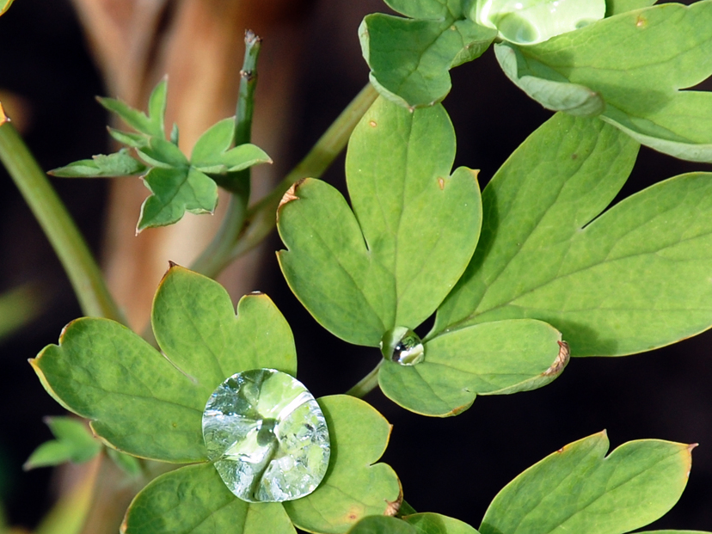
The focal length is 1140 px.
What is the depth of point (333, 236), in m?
0.107
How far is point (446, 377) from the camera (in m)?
0.106
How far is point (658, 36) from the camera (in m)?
0.106
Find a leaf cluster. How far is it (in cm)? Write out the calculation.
Pixel: (168, 161)
Edge pixels: (52, 169), (269, 162)
Apparent size = sqrt((269 - 52)^2 + (169 - 162)^2) = 217 px
Real size: about 2.1 cm
Depth = focal length * real size / apparent size = 1140 * 2.1 / 217 = 11.0 cm
